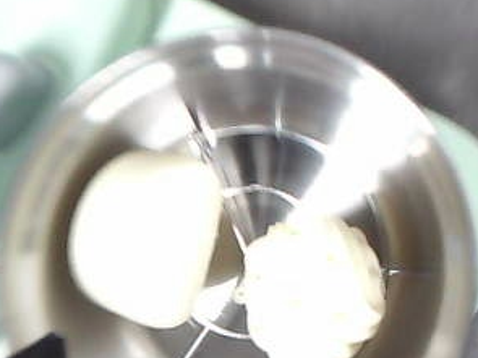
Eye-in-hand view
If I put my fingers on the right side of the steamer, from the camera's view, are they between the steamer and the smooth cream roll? No
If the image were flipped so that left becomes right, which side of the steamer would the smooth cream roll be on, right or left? Right
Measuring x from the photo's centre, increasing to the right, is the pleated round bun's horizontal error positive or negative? Positive
